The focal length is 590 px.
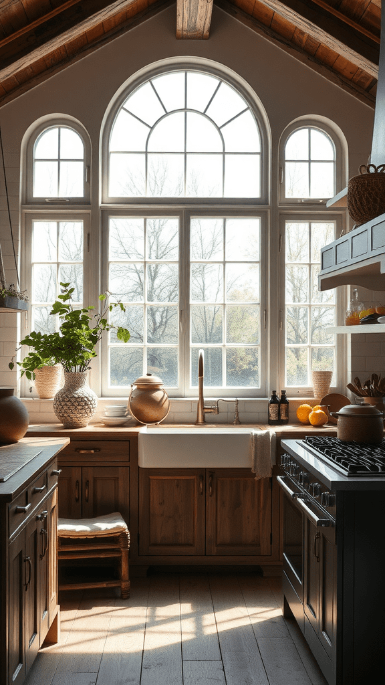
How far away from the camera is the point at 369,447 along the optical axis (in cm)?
271

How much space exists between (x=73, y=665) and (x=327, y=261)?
2359mm

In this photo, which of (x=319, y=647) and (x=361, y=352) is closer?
(x=319, y=647)

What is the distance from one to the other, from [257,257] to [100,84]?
1.86 m

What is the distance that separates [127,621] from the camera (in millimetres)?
3287

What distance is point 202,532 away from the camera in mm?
3965

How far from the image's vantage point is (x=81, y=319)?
13.7 feet

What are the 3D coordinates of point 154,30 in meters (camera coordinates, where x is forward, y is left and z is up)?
(4.67, 0.30, 2.48)

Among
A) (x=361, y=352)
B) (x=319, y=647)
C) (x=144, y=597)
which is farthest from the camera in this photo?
(x=361, y=352)

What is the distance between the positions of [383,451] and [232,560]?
176 centimetres

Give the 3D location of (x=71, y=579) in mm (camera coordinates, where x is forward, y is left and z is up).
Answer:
(3926, 808, -1587)

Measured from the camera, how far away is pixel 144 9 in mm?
4629

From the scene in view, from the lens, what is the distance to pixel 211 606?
3.50 meters

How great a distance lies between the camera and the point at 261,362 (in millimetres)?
4773

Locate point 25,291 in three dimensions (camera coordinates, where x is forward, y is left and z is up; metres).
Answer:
(4.27, 1.22, 0.37)

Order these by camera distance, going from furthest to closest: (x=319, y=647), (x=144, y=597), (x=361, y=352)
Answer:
1. (x=361, y=352)
2. (x=144, y=597)
3. (x=319, y=647)

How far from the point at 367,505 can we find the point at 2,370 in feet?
10.6

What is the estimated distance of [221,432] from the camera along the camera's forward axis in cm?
400

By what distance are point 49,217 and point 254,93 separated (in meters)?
1.93

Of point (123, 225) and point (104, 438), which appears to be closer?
point (104, 438)

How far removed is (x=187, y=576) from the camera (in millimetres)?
4020

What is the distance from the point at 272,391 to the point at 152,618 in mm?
1911
